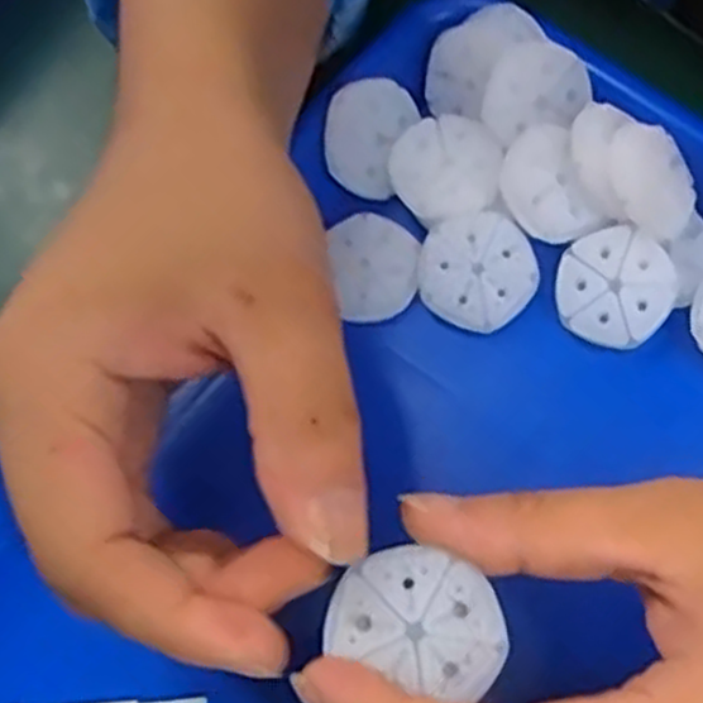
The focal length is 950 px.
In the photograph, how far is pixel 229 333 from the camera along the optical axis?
21.3 cm

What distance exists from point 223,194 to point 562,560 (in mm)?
115

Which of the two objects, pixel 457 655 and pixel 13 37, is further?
pixel 13 37

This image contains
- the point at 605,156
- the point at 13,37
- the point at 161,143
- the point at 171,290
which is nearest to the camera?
the point at 171,290

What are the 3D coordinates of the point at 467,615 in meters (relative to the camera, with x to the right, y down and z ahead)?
(0.025, 0.058, 0.201)

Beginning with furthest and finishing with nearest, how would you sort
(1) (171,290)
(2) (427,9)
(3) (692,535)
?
(2) (427,9)
(1) (171,290)
(3) (692,535)

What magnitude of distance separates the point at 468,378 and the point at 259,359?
13.2 centimetres

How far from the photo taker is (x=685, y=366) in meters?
0.308

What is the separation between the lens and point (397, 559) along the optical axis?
208 millimetres

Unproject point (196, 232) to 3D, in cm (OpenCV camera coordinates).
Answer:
(-3.4, -2.6, 22.4)

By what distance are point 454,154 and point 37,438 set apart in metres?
0.178

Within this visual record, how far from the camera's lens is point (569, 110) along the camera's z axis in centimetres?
32.0

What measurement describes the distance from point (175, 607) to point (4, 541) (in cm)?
12.0

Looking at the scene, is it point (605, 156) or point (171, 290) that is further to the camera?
point (605, 156)

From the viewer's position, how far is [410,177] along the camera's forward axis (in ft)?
1.068

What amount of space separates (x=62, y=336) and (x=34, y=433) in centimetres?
2.1

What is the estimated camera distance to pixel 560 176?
1.023 ft

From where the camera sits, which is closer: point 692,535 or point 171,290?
point 692,535

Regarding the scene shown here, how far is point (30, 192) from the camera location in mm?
369

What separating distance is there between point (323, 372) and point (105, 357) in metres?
0.046

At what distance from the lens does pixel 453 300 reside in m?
0.315

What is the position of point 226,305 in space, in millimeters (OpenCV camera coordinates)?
(-26, -10, 214)

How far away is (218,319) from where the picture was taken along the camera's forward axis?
0.703ft
